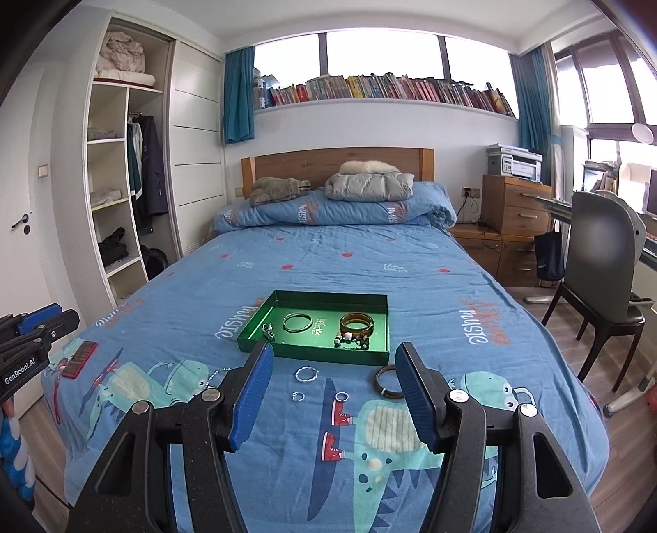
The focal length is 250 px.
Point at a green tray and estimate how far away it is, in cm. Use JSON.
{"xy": [327, 308], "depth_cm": 62.9}
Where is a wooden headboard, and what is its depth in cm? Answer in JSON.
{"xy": [313, 165], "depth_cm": 184.7}
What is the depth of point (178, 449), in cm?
27.7
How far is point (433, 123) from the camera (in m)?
1.620
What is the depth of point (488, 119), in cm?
150.9
